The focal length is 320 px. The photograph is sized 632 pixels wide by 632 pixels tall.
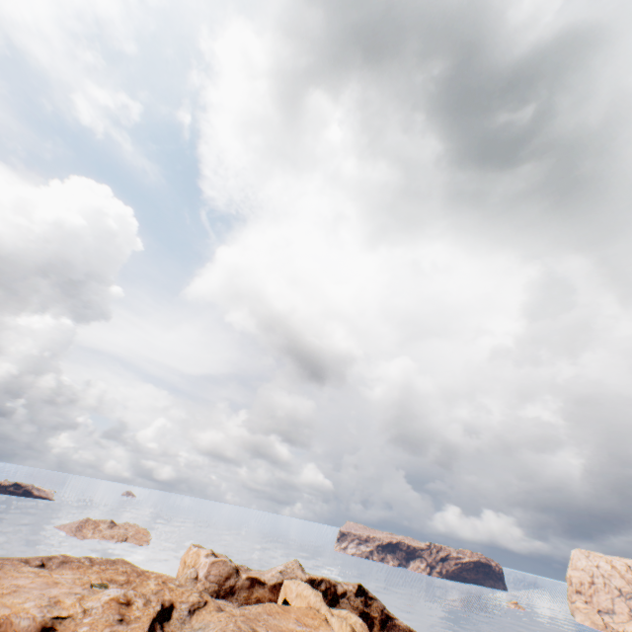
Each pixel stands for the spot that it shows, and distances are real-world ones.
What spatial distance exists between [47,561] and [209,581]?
24.3m

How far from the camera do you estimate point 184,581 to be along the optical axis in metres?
53.6

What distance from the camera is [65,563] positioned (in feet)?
153

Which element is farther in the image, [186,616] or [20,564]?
[20,564]

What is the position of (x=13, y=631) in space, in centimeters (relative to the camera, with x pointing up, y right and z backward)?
(-2381, -2284, -2384)

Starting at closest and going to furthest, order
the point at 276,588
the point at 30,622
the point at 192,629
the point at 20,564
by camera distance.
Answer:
the point at 30,622
the point at 192,629
the point at 20,564
the point at 276,588

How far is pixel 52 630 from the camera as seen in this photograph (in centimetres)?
2600

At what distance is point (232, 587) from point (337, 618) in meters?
18.7

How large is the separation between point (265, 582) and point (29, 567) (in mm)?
37131

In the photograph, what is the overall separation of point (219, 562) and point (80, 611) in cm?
3264

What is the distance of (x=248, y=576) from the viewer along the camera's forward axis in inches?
2229

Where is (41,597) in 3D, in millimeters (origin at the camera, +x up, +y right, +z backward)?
(-25859, -25135, -28984)

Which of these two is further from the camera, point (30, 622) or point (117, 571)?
point (117, 571)

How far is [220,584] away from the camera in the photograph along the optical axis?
177 ft

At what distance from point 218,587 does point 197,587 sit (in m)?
3.39

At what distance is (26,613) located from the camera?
84.8 ft

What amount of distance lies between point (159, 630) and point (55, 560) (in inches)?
1163

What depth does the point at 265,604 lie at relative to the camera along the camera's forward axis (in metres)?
45.6

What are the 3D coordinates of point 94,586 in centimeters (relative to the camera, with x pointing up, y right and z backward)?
(-3632, -2982, -4250)

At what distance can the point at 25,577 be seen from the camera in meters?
33.2

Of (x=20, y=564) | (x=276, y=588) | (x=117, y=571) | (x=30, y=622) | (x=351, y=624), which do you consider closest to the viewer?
(x=30, y=622)

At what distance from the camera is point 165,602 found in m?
33.8

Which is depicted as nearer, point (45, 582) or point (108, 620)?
point (108, 620)
